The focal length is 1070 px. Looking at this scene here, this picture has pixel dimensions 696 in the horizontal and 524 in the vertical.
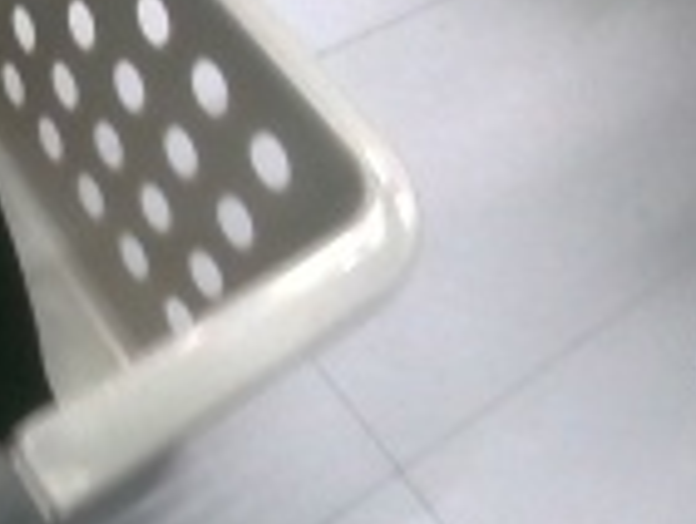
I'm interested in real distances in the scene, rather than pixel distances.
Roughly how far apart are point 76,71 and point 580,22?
16.8 cm

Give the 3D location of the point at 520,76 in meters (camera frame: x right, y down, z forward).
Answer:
(0.042, -0.047, 0.289)

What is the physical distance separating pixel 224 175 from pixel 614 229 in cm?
13.5

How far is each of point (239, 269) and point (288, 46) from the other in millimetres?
38

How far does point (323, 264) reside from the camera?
0.132 metres

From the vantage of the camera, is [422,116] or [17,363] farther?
[422,116]

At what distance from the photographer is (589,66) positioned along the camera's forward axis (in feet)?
0.986

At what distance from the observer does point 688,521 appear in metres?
0.236

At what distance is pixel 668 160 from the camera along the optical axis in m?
0.291

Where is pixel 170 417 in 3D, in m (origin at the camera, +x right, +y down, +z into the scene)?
(-0.019, 0.017, 0.116)

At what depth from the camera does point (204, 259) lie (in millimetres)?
175

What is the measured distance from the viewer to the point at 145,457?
113 mm

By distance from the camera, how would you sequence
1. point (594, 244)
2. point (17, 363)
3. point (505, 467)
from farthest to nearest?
point (594, 244) > point (505, 467) > point (17, 363)

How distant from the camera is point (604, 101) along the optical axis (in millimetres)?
295

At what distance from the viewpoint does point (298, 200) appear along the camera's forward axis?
0.501ft

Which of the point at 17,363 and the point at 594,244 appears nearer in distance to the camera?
the point at 17,363

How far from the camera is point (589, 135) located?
28.6 cm

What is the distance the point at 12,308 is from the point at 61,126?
36mm

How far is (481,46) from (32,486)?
0.211 metres

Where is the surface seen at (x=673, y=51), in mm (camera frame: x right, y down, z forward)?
(85, -56, 315)

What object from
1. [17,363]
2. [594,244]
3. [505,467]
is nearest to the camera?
[17,363]

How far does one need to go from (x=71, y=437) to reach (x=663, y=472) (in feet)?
0.530

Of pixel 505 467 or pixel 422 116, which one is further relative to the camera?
pixel 422 116
